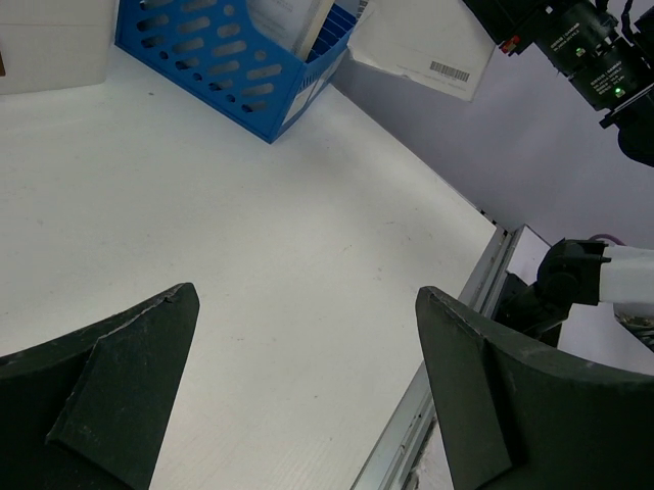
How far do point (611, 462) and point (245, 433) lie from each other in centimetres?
30.8

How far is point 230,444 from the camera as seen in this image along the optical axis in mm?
310

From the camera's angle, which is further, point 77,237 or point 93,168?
point 93,168

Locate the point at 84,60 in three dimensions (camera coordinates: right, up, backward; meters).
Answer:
(-0.268, 0.215, -0.452)

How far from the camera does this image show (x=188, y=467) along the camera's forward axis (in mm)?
288

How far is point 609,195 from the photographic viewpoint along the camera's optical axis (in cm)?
70.4

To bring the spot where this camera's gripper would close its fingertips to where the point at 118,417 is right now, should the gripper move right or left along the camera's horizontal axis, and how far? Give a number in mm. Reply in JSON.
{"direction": "left", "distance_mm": 42}

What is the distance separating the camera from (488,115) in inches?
29.22

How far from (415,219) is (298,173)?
0.202 m

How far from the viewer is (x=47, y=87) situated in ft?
1.448

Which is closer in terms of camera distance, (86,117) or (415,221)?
(86,117)

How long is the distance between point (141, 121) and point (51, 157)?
12.1 centimetres

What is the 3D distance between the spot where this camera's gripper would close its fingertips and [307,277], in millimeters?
306

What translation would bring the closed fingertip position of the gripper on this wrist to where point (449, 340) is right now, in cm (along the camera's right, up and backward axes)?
(4.2, -0.9, 3.7)

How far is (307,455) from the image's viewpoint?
1.091ft

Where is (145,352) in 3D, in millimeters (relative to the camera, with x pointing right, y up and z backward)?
(-47, -28, -108)

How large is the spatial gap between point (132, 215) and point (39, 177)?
0.292 ft

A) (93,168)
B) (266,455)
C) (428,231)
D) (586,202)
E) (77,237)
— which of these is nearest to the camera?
(266,455)

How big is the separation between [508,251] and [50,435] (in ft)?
2.476

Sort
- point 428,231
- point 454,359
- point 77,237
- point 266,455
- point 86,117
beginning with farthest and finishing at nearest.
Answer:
point 428,231 → point 86,117 → point 77,237 → point 266,455 → point 454,359

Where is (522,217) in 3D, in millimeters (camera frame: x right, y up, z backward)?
(405, 62, -794)

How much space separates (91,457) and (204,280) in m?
0.315

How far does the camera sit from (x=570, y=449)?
60 mm

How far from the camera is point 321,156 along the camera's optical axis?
0.622 metres

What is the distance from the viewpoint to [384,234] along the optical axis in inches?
22.64

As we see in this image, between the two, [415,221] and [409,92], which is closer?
[415,221]

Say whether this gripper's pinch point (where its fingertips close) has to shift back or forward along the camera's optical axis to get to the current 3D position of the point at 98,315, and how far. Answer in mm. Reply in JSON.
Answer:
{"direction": "forward", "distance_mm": 174}
